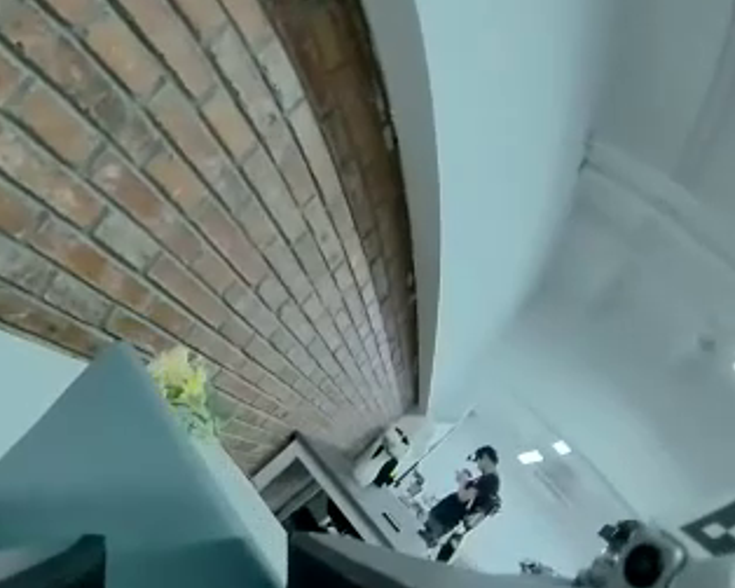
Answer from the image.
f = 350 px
Does the camera see pixel (x=113, y=139) from a shorter distance than pixel (x=249, y=247)?
=> Yes
Pixel (x=448, y=383) is how far from the camera?
=> ~2.742 m
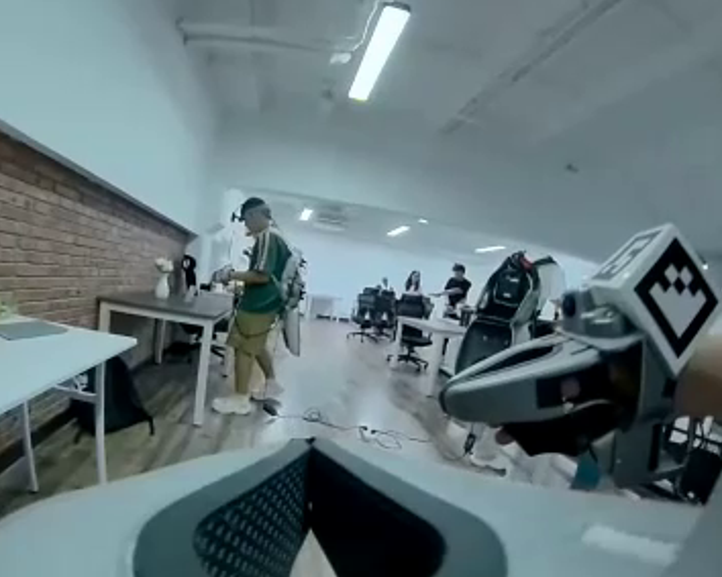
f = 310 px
Does the camera see pixel (x=366, y=82) from a shorter distance than pixel (x=372, y=43)?
=> No
Pixel (x=364, y=194) is how far from the camera?
=> ~3.885 m
